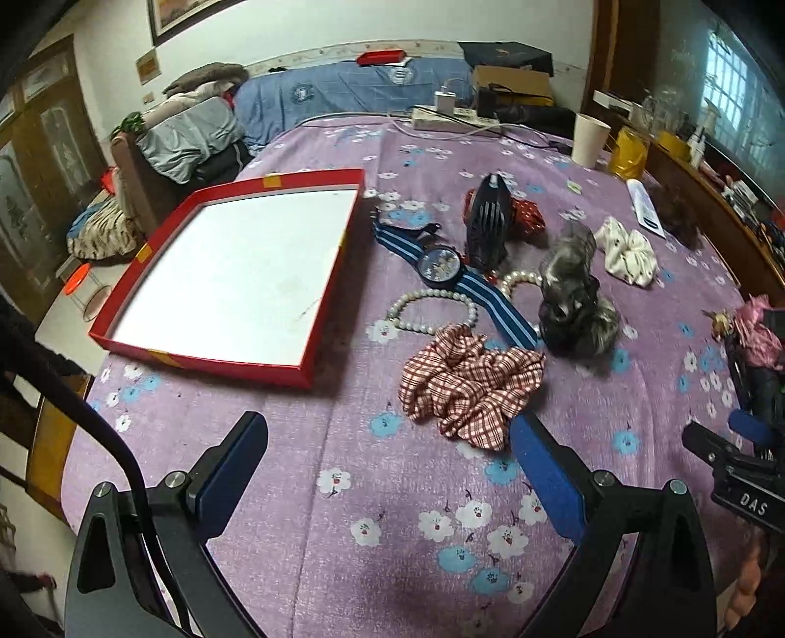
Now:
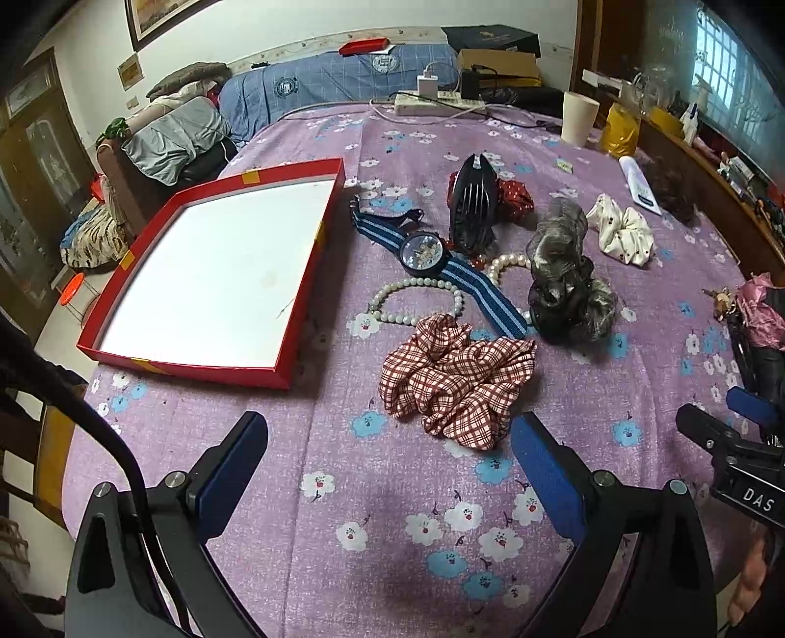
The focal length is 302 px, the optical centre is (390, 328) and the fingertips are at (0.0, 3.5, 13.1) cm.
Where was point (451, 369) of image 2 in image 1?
[466, 375]
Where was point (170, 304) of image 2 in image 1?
[188, 299]
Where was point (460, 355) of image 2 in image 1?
[476, 362]
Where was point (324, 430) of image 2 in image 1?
[342, 428]
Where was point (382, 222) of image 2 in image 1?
[401, 233]
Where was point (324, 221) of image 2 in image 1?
[347, 229]
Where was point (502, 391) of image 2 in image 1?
[514, 397]
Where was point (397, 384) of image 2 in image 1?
[416, 386]
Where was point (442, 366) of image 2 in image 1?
[458, 372]
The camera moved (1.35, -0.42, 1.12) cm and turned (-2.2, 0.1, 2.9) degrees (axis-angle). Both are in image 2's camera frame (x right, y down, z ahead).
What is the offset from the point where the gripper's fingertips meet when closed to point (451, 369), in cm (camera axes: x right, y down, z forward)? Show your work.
Same point in image 1: (466, 375)
Lens distortion: too large to triangulate
Estimated depth ~ 17.7 cm
Right of the camera = (x - centre x) * depth / focal length = (451 - 390) * 17.7 / 302 = 3.6 cm
Down from the camera = (y - centre y) * depth / focal length = (369 - 328) * 17.7 / 302 = 2.4 cm
Offset = (right, down, depth) - fingertips = (3.6, 2.4, 17.7) - (0.0, 3.5, 13.1) = (3.6, -1.1, 4.6) cm
Would the fingertips close on that exact spot? no
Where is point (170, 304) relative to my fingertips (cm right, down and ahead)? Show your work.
Same point in image 1: (188, 299)
Lens distortion: too large to triangulate
Estimated depth ~ 24.0 cm
Right of the camera ~ -21.8 cm
Down from the camera ~ -2.5 cm
Offset = (right, down, depth) - fingertips = (-21.8, -2.5, 24.0) - (0.0, 3.5, 13.1) = (-21.8, -6.0, 10.9) cm
Would the fingertips close on that exact spot? no
